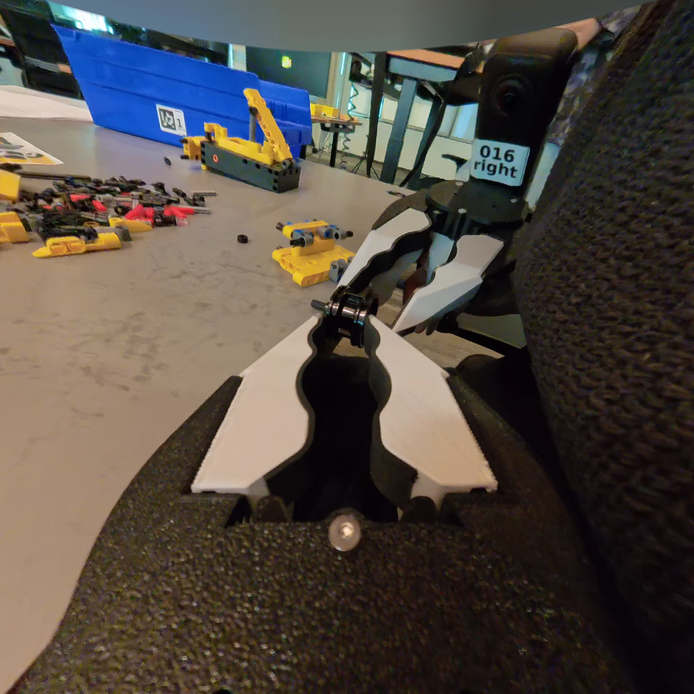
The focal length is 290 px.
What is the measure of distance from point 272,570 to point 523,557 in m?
0.044

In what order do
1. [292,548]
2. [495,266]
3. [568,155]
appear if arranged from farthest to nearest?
[495,266] > [568,155] > [292,548]

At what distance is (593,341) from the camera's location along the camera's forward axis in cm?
6.9

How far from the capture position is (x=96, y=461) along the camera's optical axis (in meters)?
0.083

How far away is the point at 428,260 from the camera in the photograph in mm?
224

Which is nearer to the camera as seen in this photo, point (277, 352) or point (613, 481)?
point (613, 481)

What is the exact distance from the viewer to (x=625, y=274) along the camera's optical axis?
0.223 ft

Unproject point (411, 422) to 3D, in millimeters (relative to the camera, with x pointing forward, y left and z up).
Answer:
(79, -17, -20)

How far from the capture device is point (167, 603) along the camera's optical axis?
4.4cm

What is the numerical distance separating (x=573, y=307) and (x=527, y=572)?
6.5cm

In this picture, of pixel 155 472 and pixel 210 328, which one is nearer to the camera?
pixel 155 472

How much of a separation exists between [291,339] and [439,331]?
0.174 m

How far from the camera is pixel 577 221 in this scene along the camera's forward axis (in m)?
0.087

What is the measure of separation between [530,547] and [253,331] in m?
0.126

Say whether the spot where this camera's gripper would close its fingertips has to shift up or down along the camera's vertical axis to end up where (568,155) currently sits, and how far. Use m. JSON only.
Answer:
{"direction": "up", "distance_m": 0.064}

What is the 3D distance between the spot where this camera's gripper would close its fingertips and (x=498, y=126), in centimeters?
16.2

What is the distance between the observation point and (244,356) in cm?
12.7

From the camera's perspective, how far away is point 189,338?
0.423ft

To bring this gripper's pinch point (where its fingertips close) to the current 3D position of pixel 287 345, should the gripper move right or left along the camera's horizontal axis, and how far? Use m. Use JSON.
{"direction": "left", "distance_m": 0.022}

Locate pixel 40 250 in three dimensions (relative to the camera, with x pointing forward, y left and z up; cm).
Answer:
(15.7, 16.5, 5.2)

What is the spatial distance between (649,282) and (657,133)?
1.58 inches

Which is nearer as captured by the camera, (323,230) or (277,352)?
(277,352)

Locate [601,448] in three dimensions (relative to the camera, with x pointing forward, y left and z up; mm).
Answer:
(60, -52, -21)

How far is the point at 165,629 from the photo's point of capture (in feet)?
0.135

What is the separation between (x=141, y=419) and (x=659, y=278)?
14.3 centimetres

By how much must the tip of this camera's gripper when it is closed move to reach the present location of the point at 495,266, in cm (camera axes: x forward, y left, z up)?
(1.8, -8.7, 3.2)

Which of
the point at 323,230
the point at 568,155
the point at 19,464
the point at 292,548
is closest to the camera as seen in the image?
the point at 292,548
